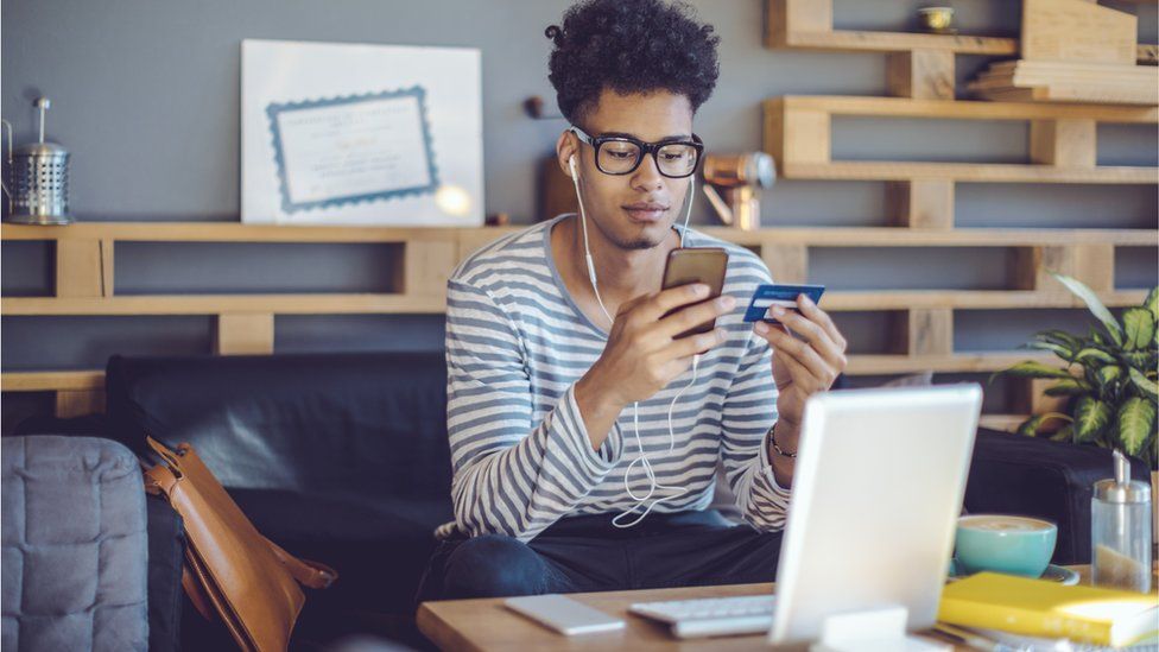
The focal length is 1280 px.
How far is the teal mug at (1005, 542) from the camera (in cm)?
137.7
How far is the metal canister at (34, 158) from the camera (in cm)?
263.3
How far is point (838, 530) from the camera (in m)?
1.07
